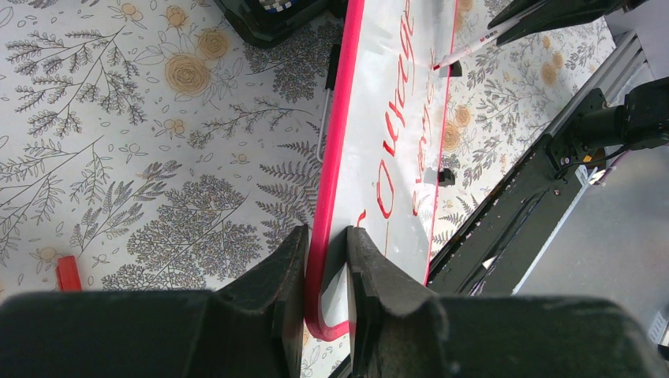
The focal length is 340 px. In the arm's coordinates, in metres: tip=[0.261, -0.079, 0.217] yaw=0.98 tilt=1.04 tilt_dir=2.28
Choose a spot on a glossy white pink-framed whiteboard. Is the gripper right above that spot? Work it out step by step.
Glossy white pink-framed whiteboard: at (377, 193)
Where the gripper would land: (331, 235)
Gap right in the picture ~ 0.035 m
Gap up in the picture ~ 0.023 m
Picture right, in the arm's axes = (cos(yaw), sin(yaw)) = (cos(0.98), sin(0.98)) = (0.557, 0.830)
Picture up, in the arm's axes = (-sin(yaw), cos(yaw)) = (-0.830, 0.557)
Move = gap right * picture right + gap up * picture up = 0.035 * (0.557, 0.830) + 0.023 * (-0.830, 0.557) = (0.000, 0.042) m
Target = tip + move = (0.261, -0.079) + (0.000, 0.042) = (0.261, -0.037) m
Distance to move = sqrt(0.000**2 + 0.042**2) = 0.042 m
Lined up (within 0.02 m)? 0.042 >= 0.02, so no
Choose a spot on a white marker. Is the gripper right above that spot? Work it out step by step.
White marker: at (502, 27)
Where the gripper would land: (331, 235)
Gap right in the picture ~ 0.182 m
Gap up in the picture ~ 0.175 m
Picture right, in the arm's axes = (cos(yaw), sin(yaw)) = (cos(0.98), sin(0.98)) = (0.557, 0.830)
Picture up, in the arm's axes = (-sin(yaw), cos(yaw)) = (-0.830, 0.557)
Move = gap right * picture right + gap up * picture up = 0.182 * (0.557, 0.830) + 0.175 * (-0.830, 0.557) = (-0.044, 0.249) m
Target = tip + move = (0.261, -0.079) + (-0.044, 0.249) = (0.217, 0.170) m
Distance to move = sqrt((-0.044)**2 + 0.249**2) = 0.253 m
Lined up (within 0.02 m)? 0.253 >= 0.02, so no
